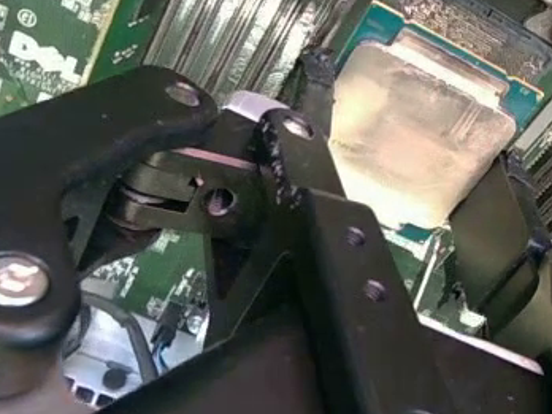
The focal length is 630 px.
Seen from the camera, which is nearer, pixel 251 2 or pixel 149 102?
pixel 149 102

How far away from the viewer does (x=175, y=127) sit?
3.92 inches

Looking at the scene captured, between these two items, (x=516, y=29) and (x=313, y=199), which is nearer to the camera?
(x=313, y=199)

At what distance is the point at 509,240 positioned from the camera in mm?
127

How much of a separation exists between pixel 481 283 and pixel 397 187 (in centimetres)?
3.2

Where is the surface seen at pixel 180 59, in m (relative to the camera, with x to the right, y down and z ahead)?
(-0.027, -0.043, 0.185)

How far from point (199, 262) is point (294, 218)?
0.15m

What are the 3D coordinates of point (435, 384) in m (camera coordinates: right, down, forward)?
(0.018, 0.020, 0.068)

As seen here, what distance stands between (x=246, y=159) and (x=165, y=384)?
0.169 feet

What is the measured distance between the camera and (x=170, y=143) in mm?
100

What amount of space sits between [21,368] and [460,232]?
10.8 cm

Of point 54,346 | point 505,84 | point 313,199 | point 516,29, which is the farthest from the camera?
point 516,29

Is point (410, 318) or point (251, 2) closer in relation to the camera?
point (410, 318)

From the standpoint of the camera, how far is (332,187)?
3.92 inches

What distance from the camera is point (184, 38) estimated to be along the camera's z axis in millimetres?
181

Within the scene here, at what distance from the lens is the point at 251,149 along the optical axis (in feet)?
0.37

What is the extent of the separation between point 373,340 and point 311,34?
0.403 feet

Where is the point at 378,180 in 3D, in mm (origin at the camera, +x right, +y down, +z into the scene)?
(25, -6, 149)

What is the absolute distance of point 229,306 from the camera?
103 millimetres

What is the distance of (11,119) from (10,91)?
129mm

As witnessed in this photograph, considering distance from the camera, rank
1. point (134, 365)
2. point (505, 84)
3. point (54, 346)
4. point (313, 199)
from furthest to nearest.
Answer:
point (134, 365) > point (505, 84) > point (313, 199) > point (54, 346)

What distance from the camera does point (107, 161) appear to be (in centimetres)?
8.7

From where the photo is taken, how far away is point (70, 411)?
0.215 ft
